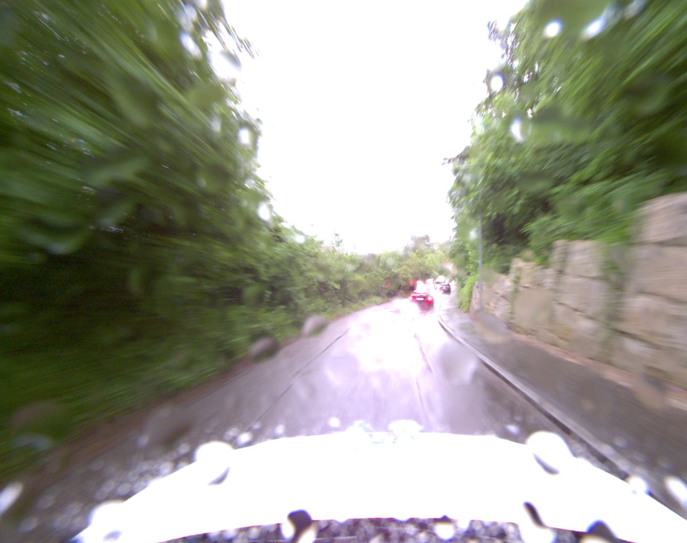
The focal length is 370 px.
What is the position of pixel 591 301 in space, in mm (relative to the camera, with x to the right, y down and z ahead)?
(4586, 549, 6399)

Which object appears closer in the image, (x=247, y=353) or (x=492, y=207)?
(x=247, y=353)

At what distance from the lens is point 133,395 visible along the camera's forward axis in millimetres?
4899

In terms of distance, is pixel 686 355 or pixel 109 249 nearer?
pixel 686 355

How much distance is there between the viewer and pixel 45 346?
14.5 ft

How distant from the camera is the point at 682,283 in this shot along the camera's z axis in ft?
14.0

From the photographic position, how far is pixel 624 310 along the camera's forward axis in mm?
5386

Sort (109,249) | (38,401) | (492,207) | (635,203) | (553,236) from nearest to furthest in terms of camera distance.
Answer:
(38,401)
(109,249)
(635,203)
(553,236)
(492,207)

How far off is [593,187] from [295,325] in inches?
386

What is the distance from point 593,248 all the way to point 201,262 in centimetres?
685

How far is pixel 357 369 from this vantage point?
7.09 meters

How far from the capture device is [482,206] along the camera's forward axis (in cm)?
1630

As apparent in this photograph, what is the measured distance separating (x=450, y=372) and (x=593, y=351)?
2601mm

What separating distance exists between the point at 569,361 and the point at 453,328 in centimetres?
681

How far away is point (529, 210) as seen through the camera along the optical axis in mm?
15258

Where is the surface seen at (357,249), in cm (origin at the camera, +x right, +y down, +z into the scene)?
(140, -181, 3211)

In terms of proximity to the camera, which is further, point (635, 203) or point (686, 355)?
point (635, 203)

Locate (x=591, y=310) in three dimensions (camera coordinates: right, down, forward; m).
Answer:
(4.59, 0.72, 6.40)

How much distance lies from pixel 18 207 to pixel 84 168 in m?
0.62

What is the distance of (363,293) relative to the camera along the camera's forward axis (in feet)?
101

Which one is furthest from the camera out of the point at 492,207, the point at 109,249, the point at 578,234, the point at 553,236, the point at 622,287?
the point at 492,207

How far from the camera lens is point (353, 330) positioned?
1468 centimetres

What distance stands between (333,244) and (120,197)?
2280cm
